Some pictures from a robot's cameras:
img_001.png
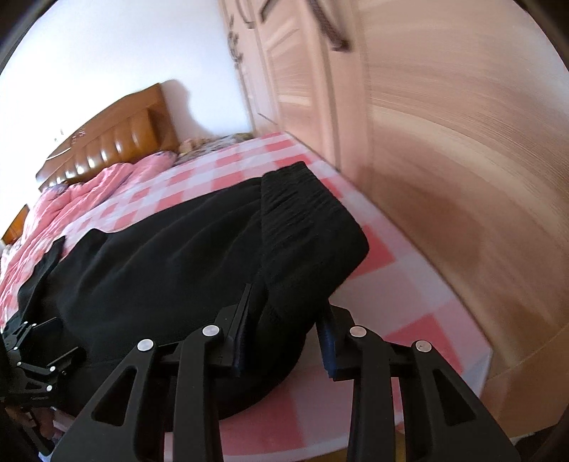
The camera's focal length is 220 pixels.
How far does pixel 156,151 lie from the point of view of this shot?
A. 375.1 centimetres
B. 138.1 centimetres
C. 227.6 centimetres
B. 138.1 centimetres
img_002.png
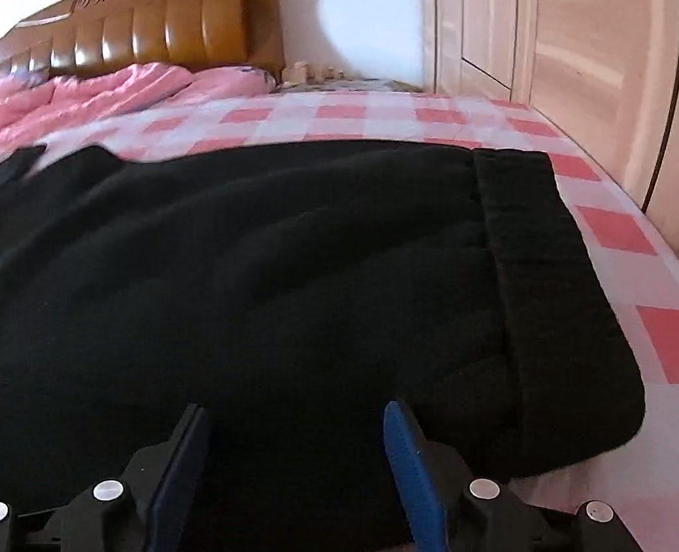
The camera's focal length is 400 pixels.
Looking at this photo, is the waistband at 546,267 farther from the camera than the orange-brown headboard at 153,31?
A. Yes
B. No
B. No
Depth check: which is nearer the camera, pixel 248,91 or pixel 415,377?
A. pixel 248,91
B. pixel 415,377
B. pixel 415,377
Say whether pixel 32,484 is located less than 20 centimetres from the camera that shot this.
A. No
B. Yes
B. Yes
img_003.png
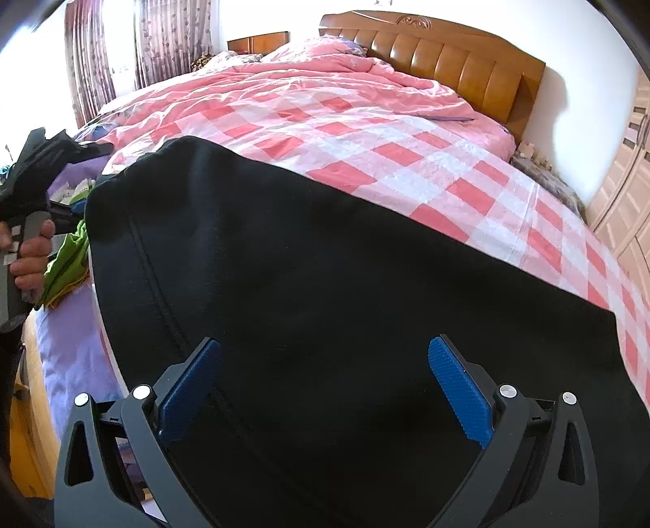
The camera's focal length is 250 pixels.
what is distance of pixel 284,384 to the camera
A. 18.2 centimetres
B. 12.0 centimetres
B. 12.0 centimetres
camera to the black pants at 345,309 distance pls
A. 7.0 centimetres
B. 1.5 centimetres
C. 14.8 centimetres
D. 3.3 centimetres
C. 14.8 centimetres
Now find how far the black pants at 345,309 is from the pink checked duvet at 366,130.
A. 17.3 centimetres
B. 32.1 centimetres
B. 32.1 centimetres
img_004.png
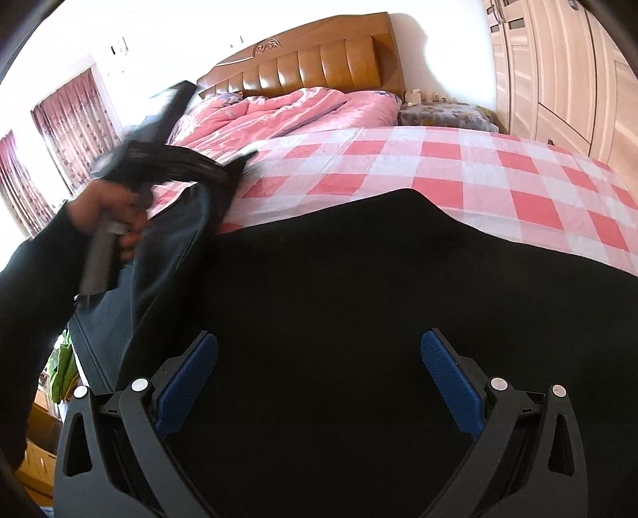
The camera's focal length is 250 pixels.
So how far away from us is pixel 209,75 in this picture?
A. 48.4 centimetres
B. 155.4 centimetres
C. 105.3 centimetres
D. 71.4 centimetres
B. 155.4 centimetres
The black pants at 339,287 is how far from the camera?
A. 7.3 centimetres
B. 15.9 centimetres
B. 15.9 centimetres
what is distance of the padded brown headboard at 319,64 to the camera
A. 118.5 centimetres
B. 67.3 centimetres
A. 118.5 centimetres
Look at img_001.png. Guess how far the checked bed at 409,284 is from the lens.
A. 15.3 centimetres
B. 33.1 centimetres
A. 15.3 centimetres
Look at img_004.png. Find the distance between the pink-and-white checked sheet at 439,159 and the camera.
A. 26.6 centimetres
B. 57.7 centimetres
A. 26.6 centimetres
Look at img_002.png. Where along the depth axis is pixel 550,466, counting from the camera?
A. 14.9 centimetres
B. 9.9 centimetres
B. 9.9 centimetres
